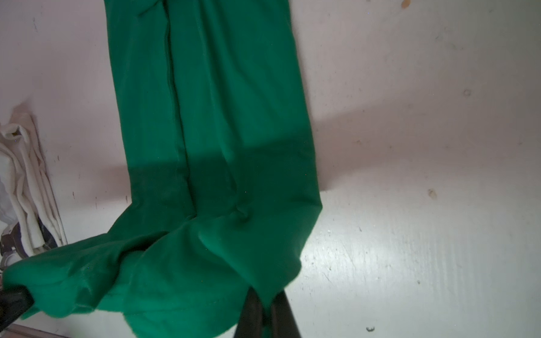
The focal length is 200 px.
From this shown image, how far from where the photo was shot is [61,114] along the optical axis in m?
0.307

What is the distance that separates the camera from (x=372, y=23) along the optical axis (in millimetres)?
167

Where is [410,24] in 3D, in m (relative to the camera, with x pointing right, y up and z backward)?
(0.105, 0.102, -0.159)

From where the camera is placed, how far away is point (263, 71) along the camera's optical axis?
190 millimetres

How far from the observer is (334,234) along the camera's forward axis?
0.185 metres

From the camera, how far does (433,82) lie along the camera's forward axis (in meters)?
0.156

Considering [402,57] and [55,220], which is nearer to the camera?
[402,57]

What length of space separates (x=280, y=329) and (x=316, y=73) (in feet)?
0.581

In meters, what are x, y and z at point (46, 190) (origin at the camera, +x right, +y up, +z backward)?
(-0.373, -0.034, -0.322)

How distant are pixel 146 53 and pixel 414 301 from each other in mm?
353

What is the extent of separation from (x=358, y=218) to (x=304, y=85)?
120 millimetres

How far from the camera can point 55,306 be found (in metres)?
0.143

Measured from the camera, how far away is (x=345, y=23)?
0.567ft

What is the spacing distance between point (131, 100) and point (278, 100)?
0.188m

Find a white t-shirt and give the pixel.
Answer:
[2, 193]

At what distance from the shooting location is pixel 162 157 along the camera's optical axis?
0.778ft

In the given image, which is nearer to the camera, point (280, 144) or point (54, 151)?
point (280, 144)

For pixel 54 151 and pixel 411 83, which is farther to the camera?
pixel 54 151
